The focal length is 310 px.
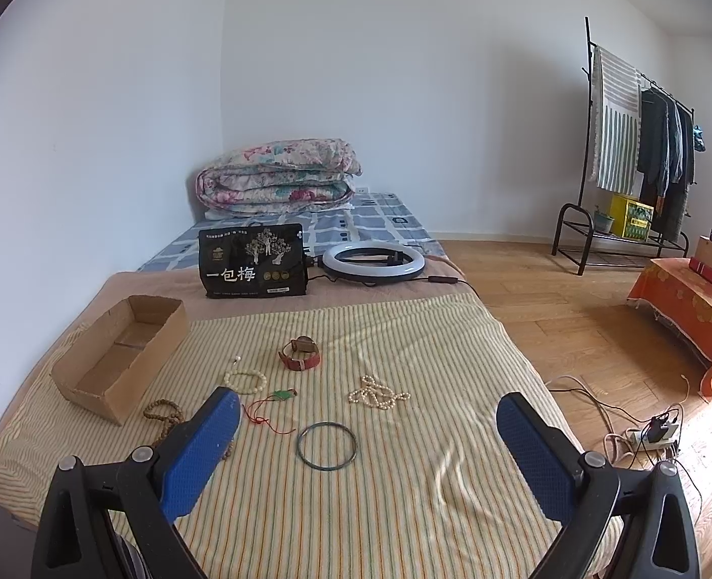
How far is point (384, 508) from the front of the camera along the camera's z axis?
253 millimetres

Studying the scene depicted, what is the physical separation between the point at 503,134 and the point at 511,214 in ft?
1.800

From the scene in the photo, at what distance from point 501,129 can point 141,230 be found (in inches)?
77.63

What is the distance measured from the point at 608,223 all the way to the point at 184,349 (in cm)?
220.0

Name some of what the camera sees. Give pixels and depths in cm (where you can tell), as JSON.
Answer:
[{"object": "thin dark bangle", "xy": [327, 445]}, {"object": "red-strapped watch", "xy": [301, 353], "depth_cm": 47.7}, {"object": "cream bead bracelet", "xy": [245, 381]}, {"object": "pearl strand", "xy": [377, 393]}]

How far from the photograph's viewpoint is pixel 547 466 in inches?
2.45

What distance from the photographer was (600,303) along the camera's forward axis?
1212 millimetres

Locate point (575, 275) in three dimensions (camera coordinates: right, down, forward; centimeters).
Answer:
(128.6, -9.4, 149.3)

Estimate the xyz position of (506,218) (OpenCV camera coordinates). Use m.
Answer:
(1.010, -0.485, 1.891)

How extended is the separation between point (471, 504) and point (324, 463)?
166 millimetres

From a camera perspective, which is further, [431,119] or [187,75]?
[431,119]

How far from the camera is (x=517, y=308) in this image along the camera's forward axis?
1.199 metres

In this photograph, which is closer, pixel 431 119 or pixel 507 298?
pixel 507 298

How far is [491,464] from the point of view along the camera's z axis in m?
0.287

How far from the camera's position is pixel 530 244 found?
76.03 inches

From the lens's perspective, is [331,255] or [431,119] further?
[431,119]

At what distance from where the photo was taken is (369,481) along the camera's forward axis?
28.2 centimetres

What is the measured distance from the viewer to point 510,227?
1.924 meters
